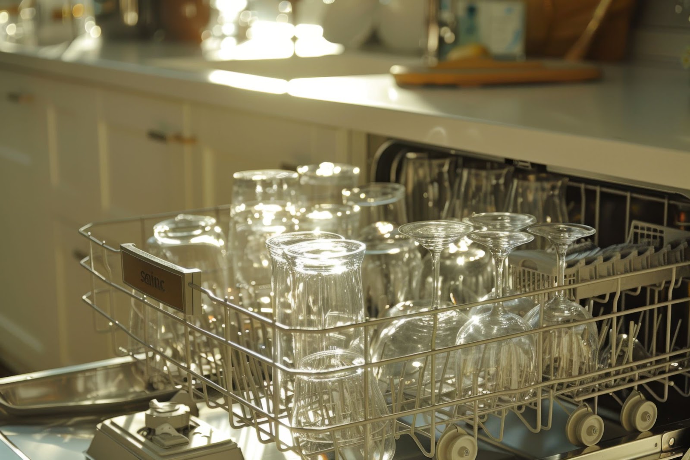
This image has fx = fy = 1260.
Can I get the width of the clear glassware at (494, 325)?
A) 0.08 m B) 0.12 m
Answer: A) 0.08 m
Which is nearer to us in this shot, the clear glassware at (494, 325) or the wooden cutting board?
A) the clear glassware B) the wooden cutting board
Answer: A) the clear glassware
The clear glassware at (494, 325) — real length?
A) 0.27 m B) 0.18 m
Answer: B) 0.18 m
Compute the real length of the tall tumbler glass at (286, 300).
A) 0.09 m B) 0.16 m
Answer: B) 0.16 m
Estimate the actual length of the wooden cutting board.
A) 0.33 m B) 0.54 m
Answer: A) 0.33 m
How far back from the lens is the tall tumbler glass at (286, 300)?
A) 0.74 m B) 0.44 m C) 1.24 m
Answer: C) 1.24 m
